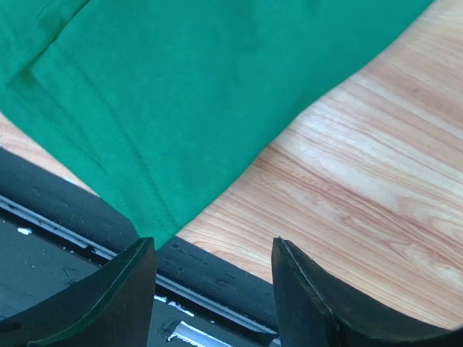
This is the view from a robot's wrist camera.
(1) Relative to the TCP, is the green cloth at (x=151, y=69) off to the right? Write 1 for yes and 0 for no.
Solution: 0
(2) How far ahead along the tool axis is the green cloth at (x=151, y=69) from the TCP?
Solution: 9.6 centimetres in the pointing direction.
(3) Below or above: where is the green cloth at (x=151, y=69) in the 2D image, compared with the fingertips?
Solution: The green cloth at (x=151, y=69) appears above the fingertips in the 2D image.
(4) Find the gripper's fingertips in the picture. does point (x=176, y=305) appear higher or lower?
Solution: Point (x=176, y=305) is lower in the picture.
